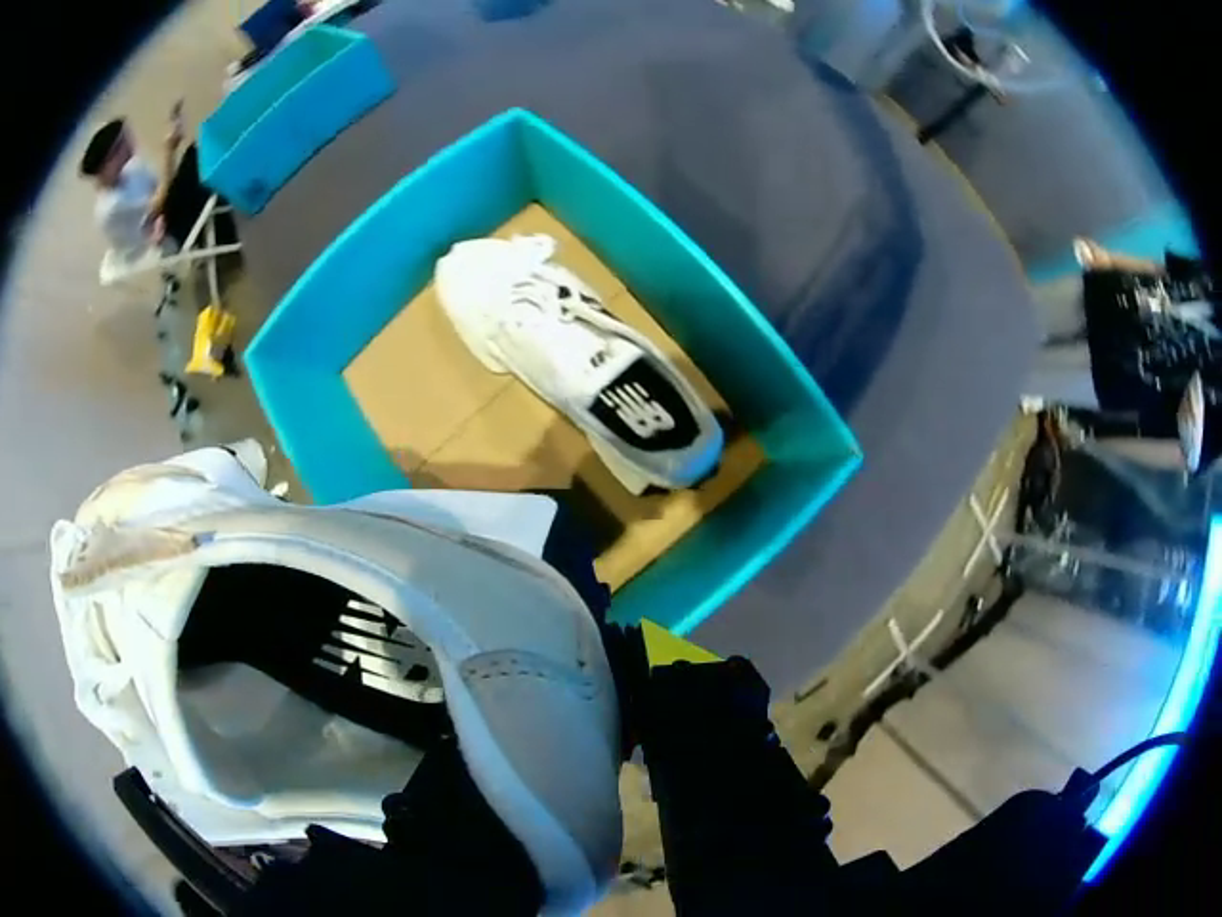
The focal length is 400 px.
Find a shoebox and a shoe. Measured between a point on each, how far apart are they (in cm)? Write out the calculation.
Shoebox: pixel (375, 396), depth ≈ 35.5 cm
Shoe: pixel (524, 314), depth ≈ 27.1 cm
Offset across the image ≈ 17.9 cm
Depth offset = 35.5 - 27.1 = 8.4 cm
Straight-line distance = √(offset across the image² + depth offset²) = √(17.9² + 8.4²) = 19.8 cm
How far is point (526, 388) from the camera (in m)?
0.36
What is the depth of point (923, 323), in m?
0.37
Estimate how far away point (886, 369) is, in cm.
36.6
